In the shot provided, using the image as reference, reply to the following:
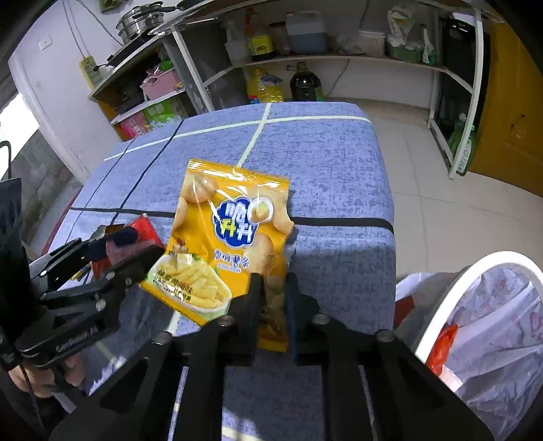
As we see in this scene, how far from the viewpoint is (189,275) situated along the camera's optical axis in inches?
5.18

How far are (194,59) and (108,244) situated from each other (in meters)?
0.81

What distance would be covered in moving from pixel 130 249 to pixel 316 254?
15.1 cm

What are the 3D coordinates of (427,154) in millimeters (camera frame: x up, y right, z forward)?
(330, 701, 696)

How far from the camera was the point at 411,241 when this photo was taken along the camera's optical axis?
0.54 meters

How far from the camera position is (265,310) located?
0.11 meters

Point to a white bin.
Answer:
(489, 261)

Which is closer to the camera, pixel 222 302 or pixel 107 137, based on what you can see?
pixel 222 302

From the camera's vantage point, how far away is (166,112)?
0.83m

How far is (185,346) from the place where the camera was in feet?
0.22

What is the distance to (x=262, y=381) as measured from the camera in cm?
9.7

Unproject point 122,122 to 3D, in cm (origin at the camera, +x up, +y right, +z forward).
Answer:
(64.1, -89.5, 90.4)

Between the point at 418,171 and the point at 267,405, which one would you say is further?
the point at 418,171

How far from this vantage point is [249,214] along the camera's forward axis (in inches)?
5.52

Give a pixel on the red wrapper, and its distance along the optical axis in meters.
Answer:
(144, 231), 0.185 meters

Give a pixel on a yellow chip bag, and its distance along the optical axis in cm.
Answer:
(224, 234), 14.2 cm

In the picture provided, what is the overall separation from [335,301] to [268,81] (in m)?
1.04

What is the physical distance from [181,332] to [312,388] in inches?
3.67

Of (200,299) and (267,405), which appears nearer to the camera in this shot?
(267,405)

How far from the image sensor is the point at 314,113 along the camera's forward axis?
0.23 meters
